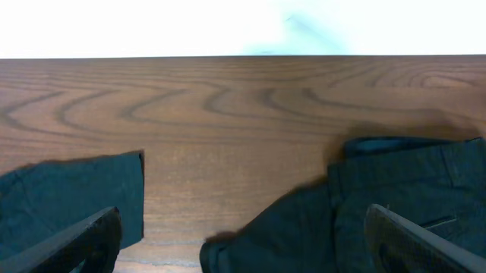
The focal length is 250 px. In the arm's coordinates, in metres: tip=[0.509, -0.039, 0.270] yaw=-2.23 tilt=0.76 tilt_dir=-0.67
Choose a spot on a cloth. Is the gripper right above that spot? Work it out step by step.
Cloth: at (418, 175)
Spot straight below the gripper: (239, 221)
Gap right in the image ≈ 0.230 m
Gap up in the image ≈ 0.056 m
Image right, in the arm's axes = (cos(yaw), sin(yaw)) = (cos(-2.23), sin(-2.23)) = (-0.612, -0.790)
Image up, in the arm's axes = (-sin(yaw), cos(yaw)) = (0.790, -0.612)
Move = gap right × image right + gap up × image up = 0.230 × (-0.612, -0.790) + 0.056 × (0.790, -0.612) = (-0.097, -0.216) m
Target = tip + move = (0.509, -0.039) + (-0.097, -0.216) = (0.412, -0.255) m
Distance to move = √((-0.097)² + (-0.216)²) = 0.237 m
Lined up (within 0.02 m)? 0.237 ≥ 0.02, so no
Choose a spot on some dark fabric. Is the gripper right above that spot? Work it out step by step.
Dark fabric: at (55, 192)
Spot straight below the gripper: (239, 221)
Gap right in the image ≈ -0.274 m
Gap up in the image ≈ 0.037 m
Image right, in the arm's axes = (cos(yaw), sin(yaw)) = (cos(-2.23), sin(-2.23)) = (-0.612, -0.790)
Image up, in the arm's axes = (-sin(yaw), cos(yaw)) = (0.790, -0.612)
Move = gap right × image right + gap up × image up = -0.274 × (-0.612, -0.790) + 0.037 × (0.790, -0.612) = (0.197, 0.194) m
Target = tip + move = (0.509, -0.039) + (0.197, 0.194) = (0.706, 0.155) m
Distance to move = √(0.197² + 0.194²) = 0.276 m
Lined up (within 0.02 m)? 0.276 ≥ 0.02, so no
